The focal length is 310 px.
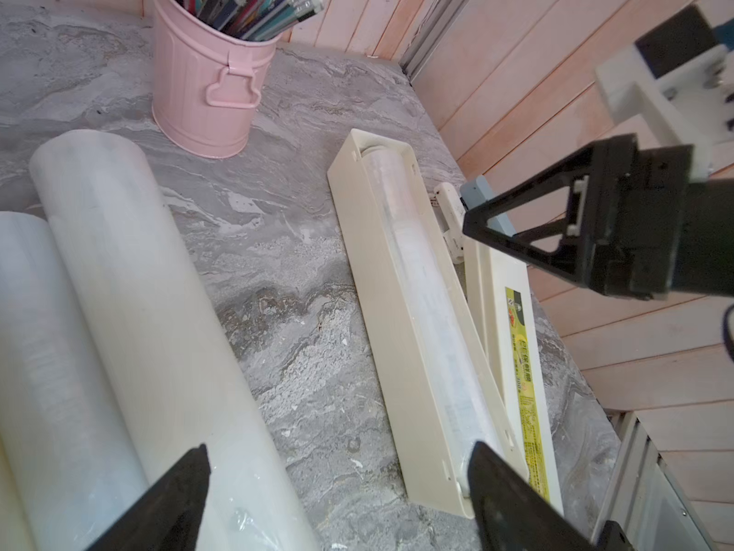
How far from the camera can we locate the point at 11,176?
19.5 centimetres

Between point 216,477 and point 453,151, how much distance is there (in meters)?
0.650

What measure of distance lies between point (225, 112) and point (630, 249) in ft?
0.950

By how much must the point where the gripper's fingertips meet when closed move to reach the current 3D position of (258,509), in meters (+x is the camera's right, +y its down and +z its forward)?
(-0.048, 0.063, 0.061)

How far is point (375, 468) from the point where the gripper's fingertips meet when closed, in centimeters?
20.3

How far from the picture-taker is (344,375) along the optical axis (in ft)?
0.931

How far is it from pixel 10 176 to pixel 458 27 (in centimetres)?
66.2

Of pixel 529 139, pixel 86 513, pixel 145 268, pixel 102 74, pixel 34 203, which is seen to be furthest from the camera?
pixel 529 139

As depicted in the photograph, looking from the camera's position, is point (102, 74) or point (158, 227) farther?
point (102, 74)

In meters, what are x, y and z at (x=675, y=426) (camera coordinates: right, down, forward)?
(0.479, 0.221, 0.527)

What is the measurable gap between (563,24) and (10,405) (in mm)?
712

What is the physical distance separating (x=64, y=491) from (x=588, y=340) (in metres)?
0.690

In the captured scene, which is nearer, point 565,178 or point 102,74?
point 565,178

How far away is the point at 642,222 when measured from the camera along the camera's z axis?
0.156 metres

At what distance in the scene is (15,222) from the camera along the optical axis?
157 millimetres

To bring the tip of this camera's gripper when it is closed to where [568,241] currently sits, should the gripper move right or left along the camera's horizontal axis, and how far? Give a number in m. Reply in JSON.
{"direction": "right", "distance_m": 0.109}

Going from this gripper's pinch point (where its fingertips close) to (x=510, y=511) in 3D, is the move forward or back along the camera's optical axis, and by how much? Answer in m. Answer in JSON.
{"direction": "back", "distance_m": 0.018}

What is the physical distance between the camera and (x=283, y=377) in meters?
0.250

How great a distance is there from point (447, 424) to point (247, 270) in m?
0.209

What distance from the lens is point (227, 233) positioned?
271 mm

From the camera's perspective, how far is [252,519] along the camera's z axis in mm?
152

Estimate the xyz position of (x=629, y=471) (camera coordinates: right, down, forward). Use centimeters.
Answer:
(37.8, 26.7, 48.2)

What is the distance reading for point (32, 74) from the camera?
229 mm

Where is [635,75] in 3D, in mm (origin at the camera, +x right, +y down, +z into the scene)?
(148, -105, 190)

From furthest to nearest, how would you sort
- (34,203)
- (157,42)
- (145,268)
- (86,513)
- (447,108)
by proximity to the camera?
(447,108)
(157,42)
(34,203)
(145,268)
(86,513)

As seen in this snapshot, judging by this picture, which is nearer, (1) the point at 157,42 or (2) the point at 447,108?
(1) the point at 157,42

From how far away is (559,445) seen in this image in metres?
0.417
